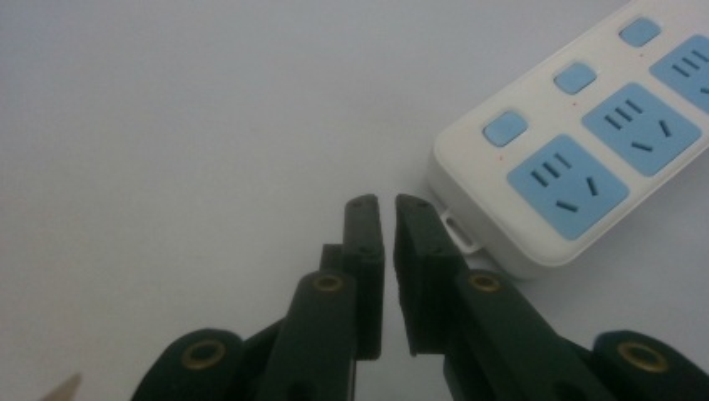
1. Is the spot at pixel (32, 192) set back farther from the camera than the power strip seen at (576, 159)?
Yes
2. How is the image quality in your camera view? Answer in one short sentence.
The image is dim and slightly hazy, with soft focus.
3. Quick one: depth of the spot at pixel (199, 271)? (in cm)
Roughly 16.7 centimeters
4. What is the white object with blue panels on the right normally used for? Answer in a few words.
Powering several electrical devices
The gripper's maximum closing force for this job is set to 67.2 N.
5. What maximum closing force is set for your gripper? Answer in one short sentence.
The maximum closing force is set to 67.2 N.
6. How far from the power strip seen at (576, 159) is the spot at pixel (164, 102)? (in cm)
Roughly 20.8 centimeters
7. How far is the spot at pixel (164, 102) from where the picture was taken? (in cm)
Roughly 20.4 centimeters
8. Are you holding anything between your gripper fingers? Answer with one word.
No
